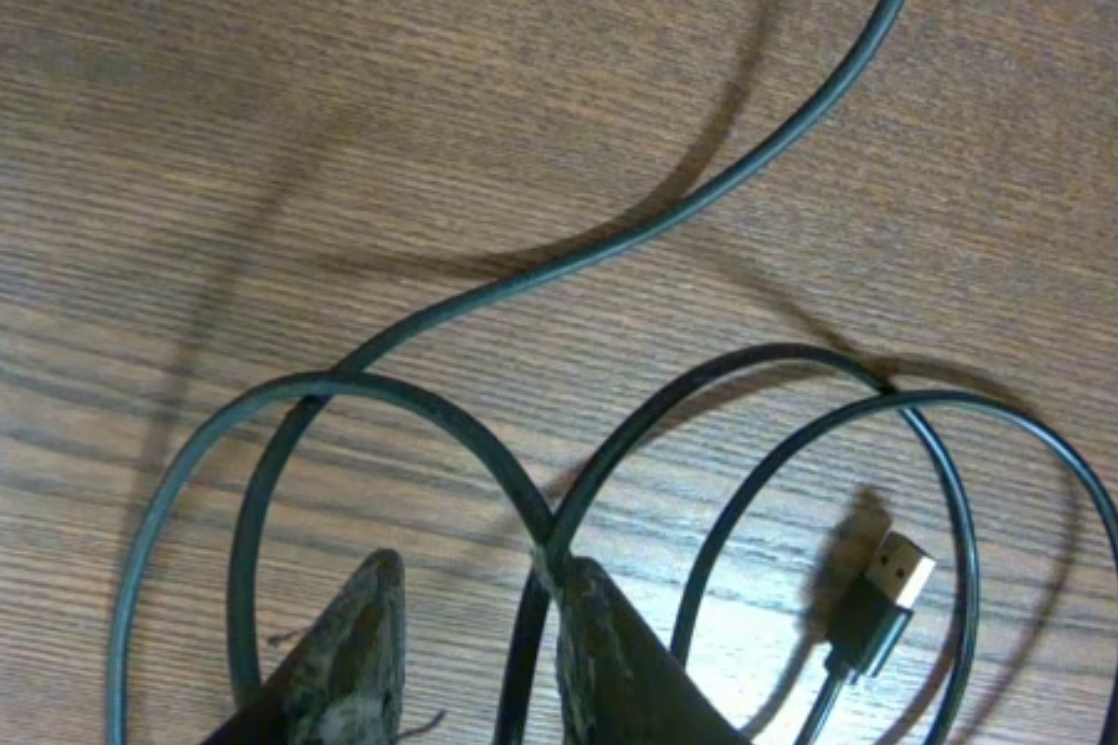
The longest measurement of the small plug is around 34 millimetres.
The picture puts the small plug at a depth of 177 millimetres.
